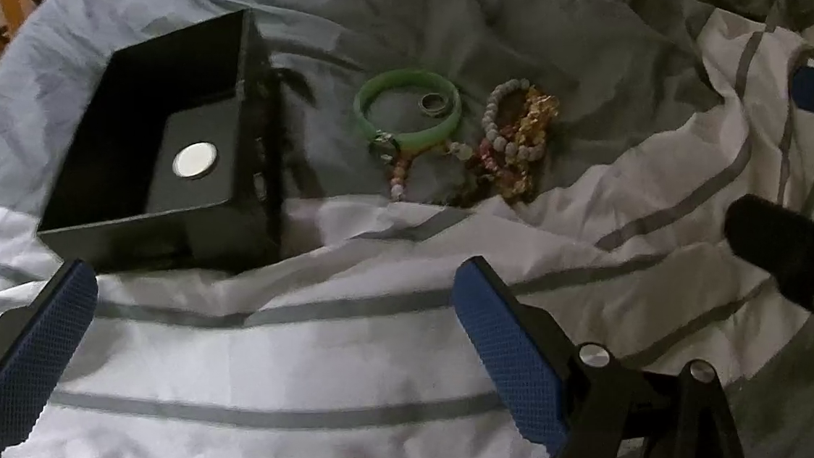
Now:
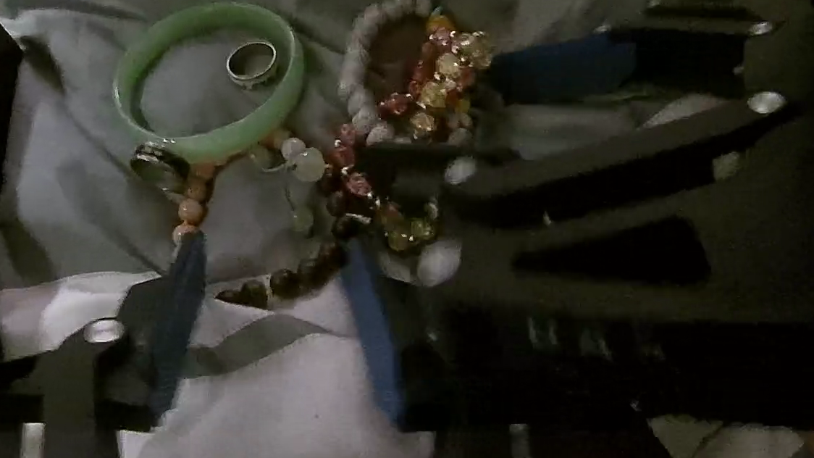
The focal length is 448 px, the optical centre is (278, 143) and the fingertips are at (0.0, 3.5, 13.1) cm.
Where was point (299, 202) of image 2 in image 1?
[458, 170]
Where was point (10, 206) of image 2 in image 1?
[300, 155]
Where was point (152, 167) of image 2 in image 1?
[384, 147]
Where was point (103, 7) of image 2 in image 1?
[340, 60]
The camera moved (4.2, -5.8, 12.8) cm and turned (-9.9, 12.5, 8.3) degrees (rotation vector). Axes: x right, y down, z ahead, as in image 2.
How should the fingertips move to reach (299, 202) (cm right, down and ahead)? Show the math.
Match in image 1: (458, 170)
Lens distortion: small
Corrected for the turn = (458, 170) rotated by (9.9, -12.5, -8.3) degrees = (350, 75)
Shift in y = 75 - 202 = -127 px
Pixels from centre = 75 - 143 = -68 px
Depth = (focal length * move down - pixels from centre * move ahead) / shift = (448 * (-5.8) - (-68) * 12.8) / (-127) = (-2598.4 - (-870.4)) / (-127) = -1728 / (-127) = 13.6 cm
Right of the camera = (x - centre x) * depth / focal length = (299 - 278) * 13.6 / 448 = 0.6 cm
Down from the camera = (y - centre y) * depth / focal length = (202 - 143) * 13.6 / 448 = 1.8 cm
From the fingertips = (right, down, depth) - fingertips = (0.6, 1.8, 13.6) - (0.0, 3.5, 13.1) = (0.6, -1.7, 0.5) cm
Is that point where the fingertips would close? maybe
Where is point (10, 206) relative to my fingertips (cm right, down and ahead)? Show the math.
Match in image 1: (300, 155)
Lens distortion: too large to triangulate
Depth ~ 13.2 cm
Right of the camera ~ -9.1 cm
Down from the camera ~ 2.1 cm
From the fingertips = (right, down, depth) - fingertips = (-9.1, 2.1, 13.2) - (0.0, 3.5, 13.1) = (-9.1, -1.4, 0.1) cm
Is that point where the fingertips would close? no
